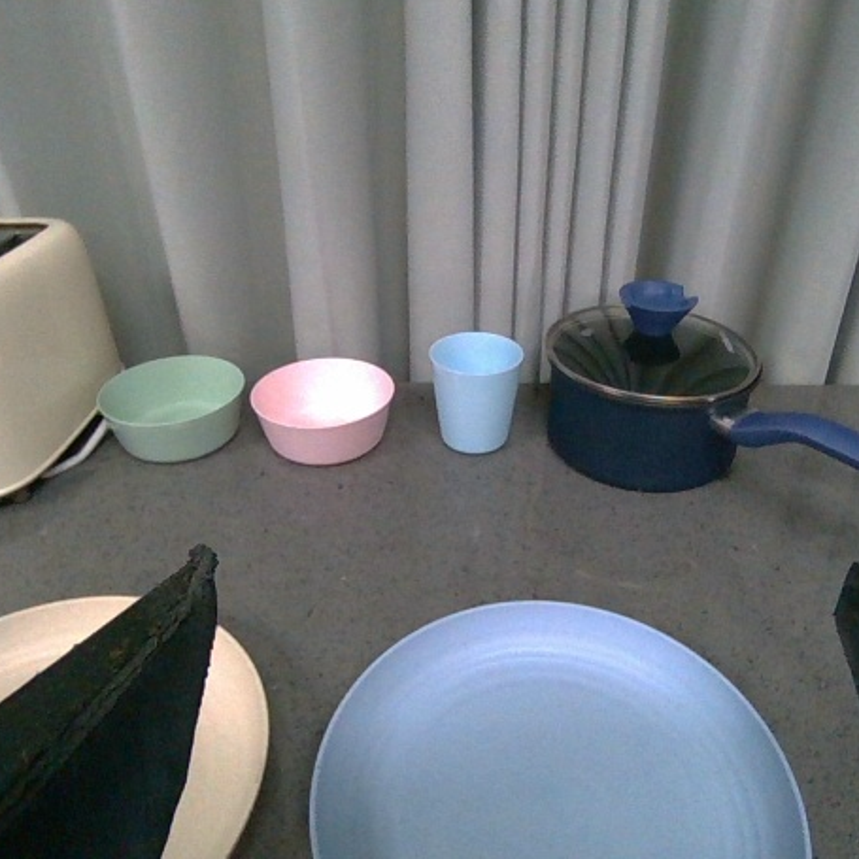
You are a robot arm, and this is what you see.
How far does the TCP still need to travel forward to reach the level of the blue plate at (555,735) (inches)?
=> roughly 6.9 inches
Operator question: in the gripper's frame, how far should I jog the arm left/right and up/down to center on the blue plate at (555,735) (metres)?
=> right: 0.041 metres / down: 0.267 metres
